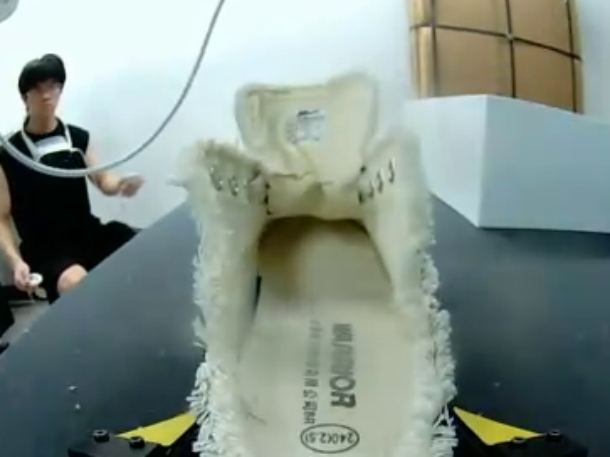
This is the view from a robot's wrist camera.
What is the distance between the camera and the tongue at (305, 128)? Roughly 192 millimetres from the viewpoint.
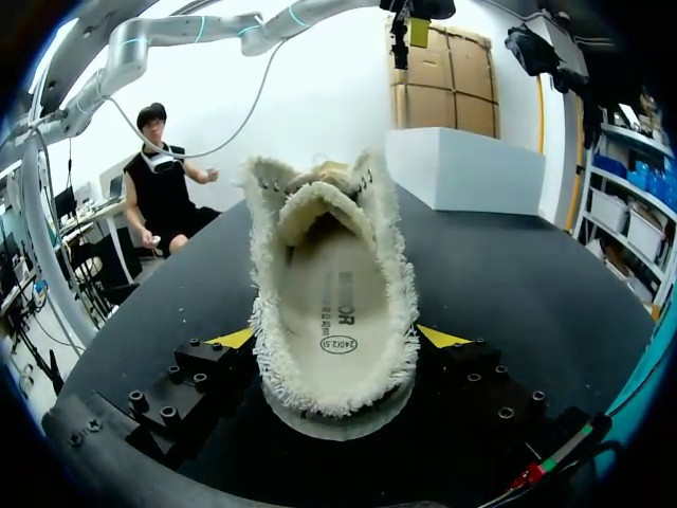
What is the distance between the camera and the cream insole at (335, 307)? Roughly 122 millimetres from the viewpoint.
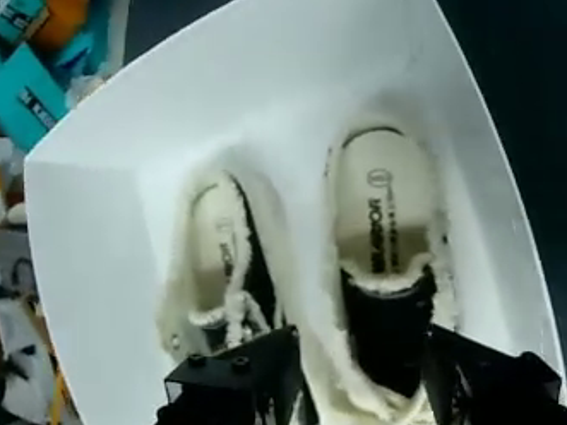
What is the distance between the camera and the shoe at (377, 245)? Roughly 236 millimetres from the viewpoint.
